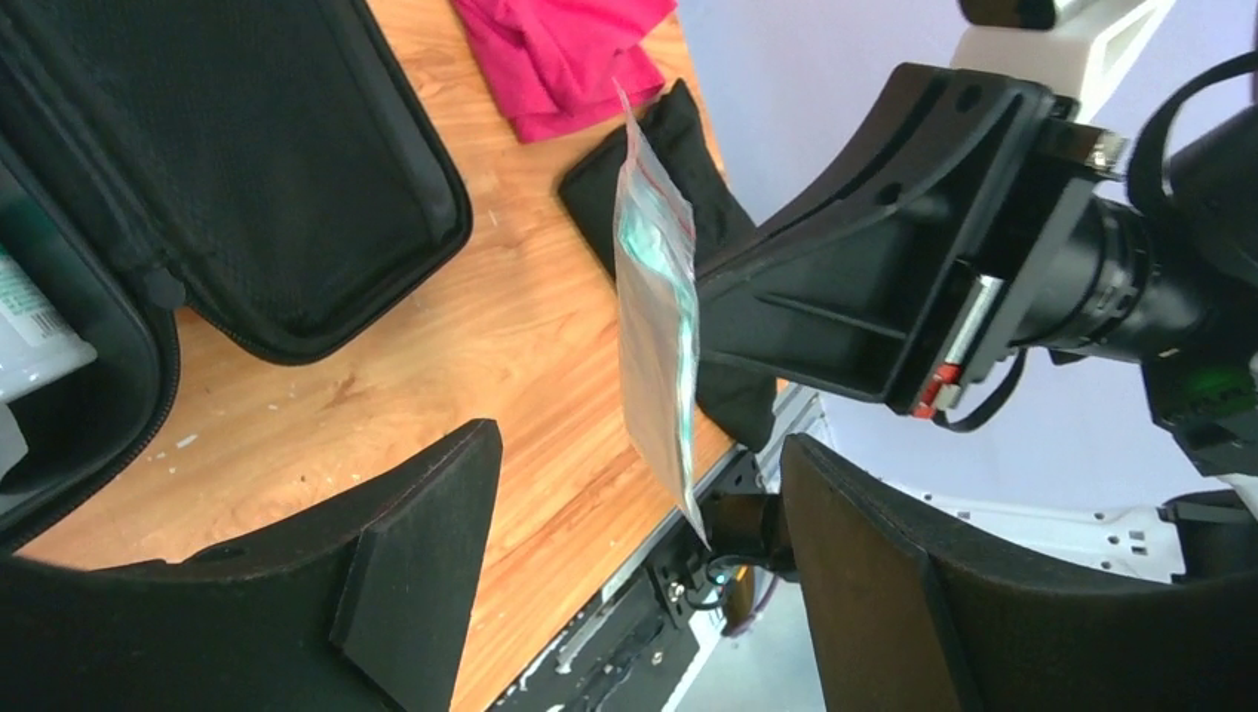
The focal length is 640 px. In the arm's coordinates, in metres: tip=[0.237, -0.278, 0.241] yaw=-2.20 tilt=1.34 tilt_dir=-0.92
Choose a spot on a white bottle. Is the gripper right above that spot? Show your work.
White bottle: at (45, 349)
Spot straight below the gripper: (244, 499)
Offset right in the image ≈ -0.087 m
Offset up in the image ≈ 0.034 m
Image right, in the arm's axes = (cos(yaw), sin(yaw)) = (cos(-2.20), sin(-2.20)) = (-0.589, -0.808)
Image up, in the arm's axes = (-sin(yaw), cos(yaw)) = (0.808, -0.589)
Move = offset right * image right + offset up * image up = -0.087 * (-0.589, -0.808) + 0.034 * (0.808, -0.589) = (0.079, 0.050) m
Goal = tip + move = (0.237, -0.278) + (0.079, 0.050) = (0.316, -0.228) m
Distance to move = sqrt(0.079^2 + 0.050^2) = 0.093 m
Lined up (within 0.02 m)? 0.093 >= 0.02, so no
